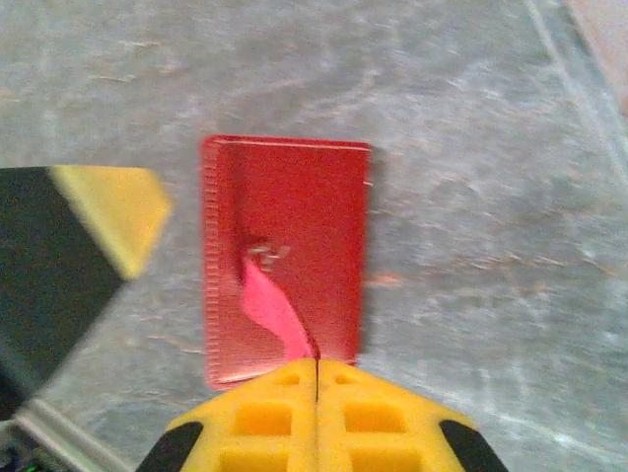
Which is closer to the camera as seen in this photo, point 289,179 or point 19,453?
point 289,179

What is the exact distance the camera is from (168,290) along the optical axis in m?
0.263

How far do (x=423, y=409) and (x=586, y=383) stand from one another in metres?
0.119

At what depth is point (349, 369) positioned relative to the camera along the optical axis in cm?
8.3

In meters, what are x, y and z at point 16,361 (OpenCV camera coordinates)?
(-0.071, 0.030, 0.092)

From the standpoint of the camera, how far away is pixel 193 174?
0.797 ft

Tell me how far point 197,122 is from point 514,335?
207 millimetres

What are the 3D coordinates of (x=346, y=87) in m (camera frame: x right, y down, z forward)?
(0.016, -0.072, 0.187)

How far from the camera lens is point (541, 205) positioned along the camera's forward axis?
14.9 cm

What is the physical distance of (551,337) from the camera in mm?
150

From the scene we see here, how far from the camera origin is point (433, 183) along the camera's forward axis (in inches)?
6.66

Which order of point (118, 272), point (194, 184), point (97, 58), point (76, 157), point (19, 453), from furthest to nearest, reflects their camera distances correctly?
point (19, 453), point (76, 157), point (97, 58), point (194, 184), point (118, 272)

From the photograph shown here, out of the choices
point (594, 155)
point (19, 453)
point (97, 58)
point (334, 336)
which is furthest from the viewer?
point (19, 453)

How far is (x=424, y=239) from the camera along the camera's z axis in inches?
6.80

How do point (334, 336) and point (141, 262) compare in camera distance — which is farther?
point (334, 336)

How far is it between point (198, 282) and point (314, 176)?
0.408 ft

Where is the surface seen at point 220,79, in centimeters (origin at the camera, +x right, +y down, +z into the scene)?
(-5.5, -9.2, 22.7)

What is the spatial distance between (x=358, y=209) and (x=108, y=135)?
0.212 m

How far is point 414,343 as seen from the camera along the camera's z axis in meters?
0.178

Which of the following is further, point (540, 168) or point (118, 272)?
point (540, 168)

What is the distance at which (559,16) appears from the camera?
142mm

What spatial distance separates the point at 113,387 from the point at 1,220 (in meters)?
0.259

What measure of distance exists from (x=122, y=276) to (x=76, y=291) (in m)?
0.012
